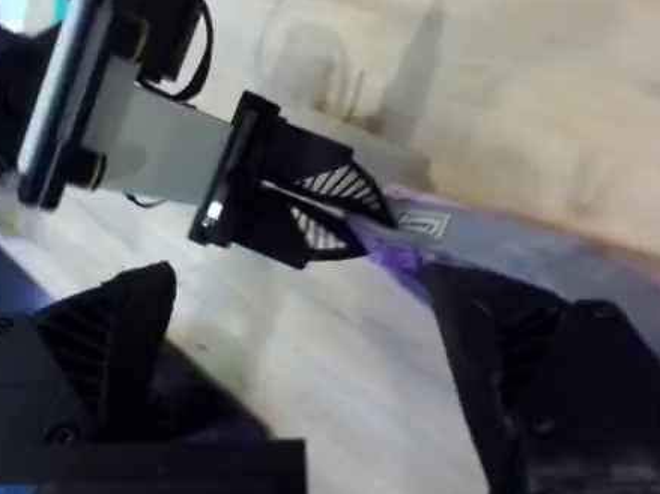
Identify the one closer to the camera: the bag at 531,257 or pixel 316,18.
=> the bag at 531,257
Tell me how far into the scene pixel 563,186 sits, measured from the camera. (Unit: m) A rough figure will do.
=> 0.38 meters
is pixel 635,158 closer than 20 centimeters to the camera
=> no
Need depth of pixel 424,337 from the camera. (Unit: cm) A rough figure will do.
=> 44 centimeters
